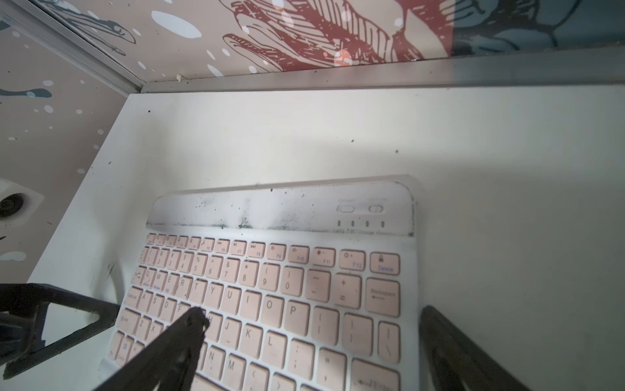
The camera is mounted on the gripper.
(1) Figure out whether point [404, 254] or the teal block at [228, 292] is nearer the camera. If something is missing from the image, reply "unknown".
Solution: unknown
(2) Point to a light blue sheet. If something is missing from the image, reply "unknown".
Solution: unknown
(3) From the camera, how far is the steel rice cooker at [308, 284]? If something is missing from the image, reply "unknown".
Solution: unknown
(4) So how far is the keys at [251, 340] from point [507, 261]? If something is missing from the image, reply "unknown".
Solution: 5.1 inches
